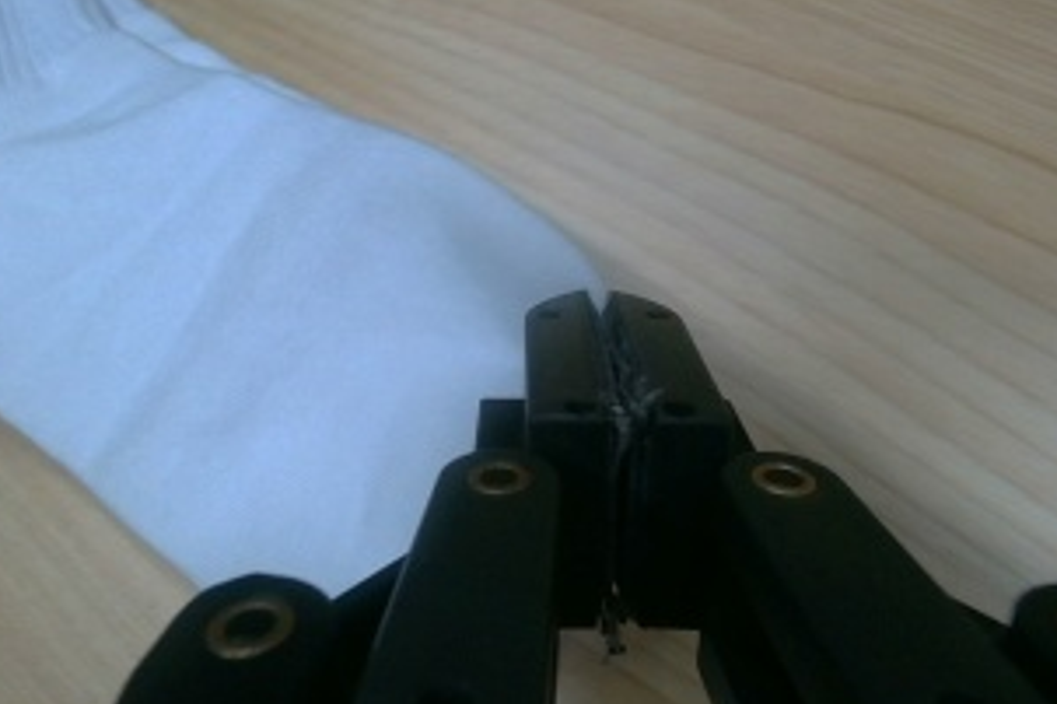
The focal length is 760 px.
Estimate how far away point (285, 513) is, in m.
0.123
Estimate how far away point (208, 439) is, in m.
0.134
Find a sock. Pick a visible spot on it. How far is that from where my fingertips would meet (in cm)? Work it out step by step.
Where the fingertips would meet: pixel (580, 369), depth ≈ 11.2 cm
Sock: pixel (218, 281), depth ≈ 15.3 cm
Forward = object depth − fingertip depth = 15.3 − 11.2 = 4.1 cm
Right of the fingertips ≈ -7.0 cm
Down from the fingertips ≈ -1.5 cm
Straight-line distance = √(forward² + right² + down²) = √(4.1² + (-7.0)² + (-1.5)²) = 8.2 cm
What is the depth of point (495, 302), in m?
0.131
